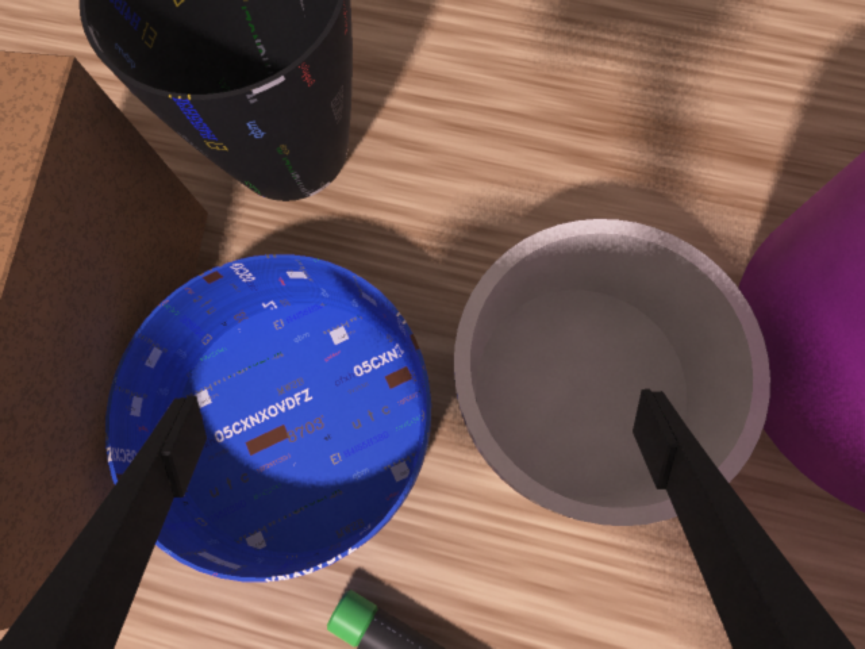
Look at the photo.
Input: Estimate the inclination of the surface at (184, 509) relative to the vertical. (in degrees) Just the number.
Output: 11
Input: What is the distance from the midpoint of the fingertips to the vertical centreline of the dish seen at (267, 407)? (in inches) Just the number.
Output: 2.0
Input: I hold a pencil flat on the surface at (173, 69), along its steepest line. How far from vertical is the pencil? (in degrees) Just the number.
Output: 9
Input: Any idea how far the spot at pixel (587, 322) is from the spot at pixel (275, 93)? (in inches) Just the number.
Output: 5.4
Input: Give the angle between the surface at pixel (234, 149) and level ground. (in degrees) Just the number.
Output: 82
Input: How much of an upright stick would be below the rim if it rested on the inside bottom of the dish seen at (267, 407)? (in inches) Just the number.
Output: 1.5
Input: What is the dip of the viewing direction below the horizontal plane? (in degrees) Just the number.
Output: 74
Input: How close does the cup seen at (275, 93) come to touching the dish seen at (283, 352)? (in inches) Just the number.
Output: 1.3
